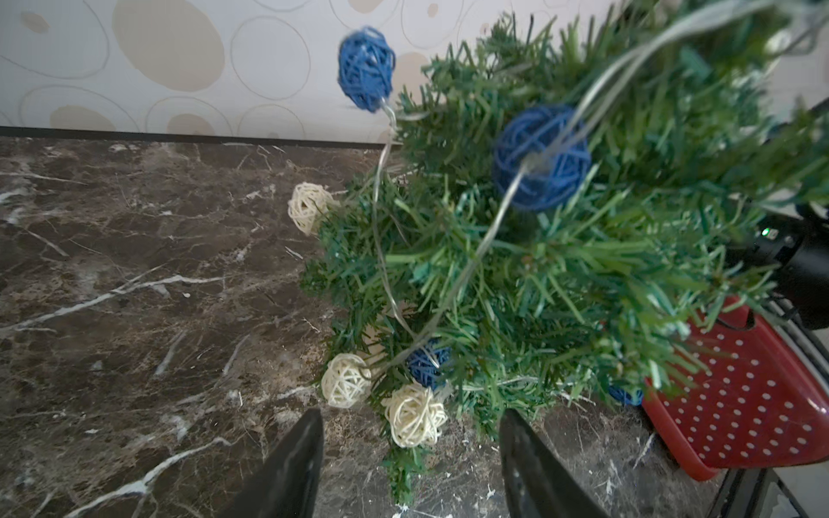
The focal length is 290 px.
1. Work out how far the gripper fingertips are from the cream ball near (415,418). Give it in mm.
59 mm
